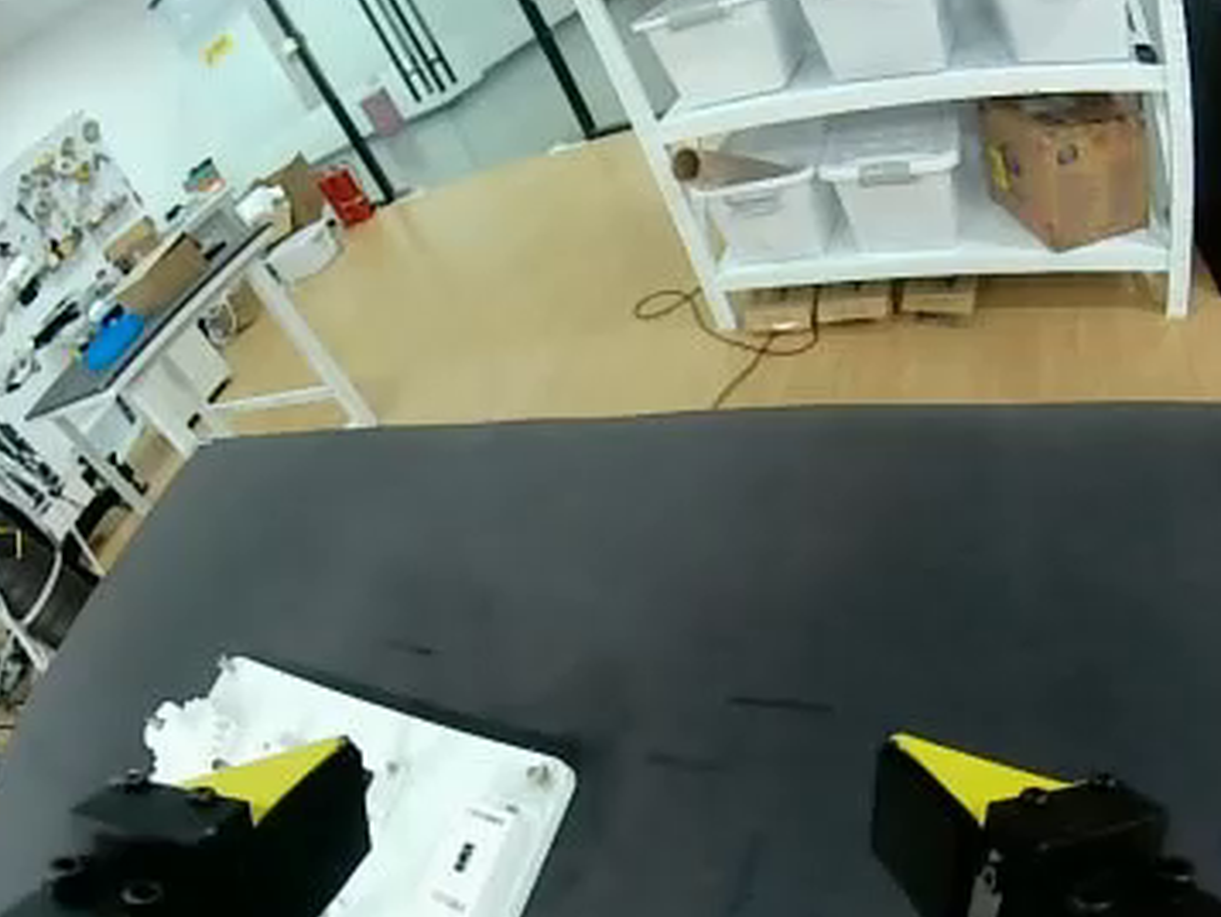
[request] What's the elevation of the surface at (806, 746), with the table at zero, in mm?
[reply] 0 mm
